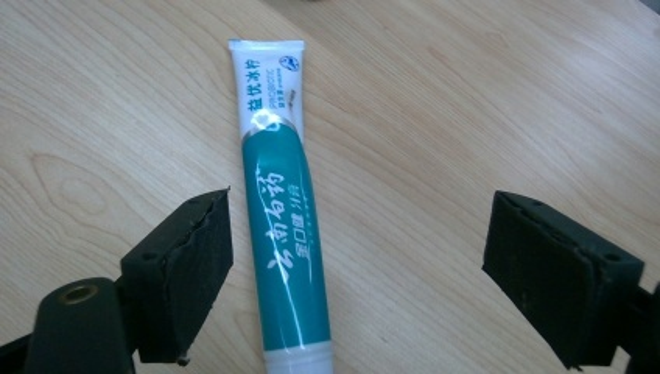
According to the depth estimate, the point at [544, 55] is 28.2 centimetres from the camera.
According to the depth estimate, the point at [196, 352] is 15.1 centimetres from the camera.
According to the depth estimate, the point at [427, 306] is 18.3 centimetres from the camera.
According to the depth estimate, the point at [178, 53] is 20.4 centimetres from the camera.
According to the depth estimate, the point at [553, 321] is 7.2 centimetres from the camera.
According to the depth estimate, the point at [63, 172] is 16.6 centimetres from the camera.
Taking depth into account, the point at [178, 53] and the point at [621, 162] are 32.8 centimetres apart.
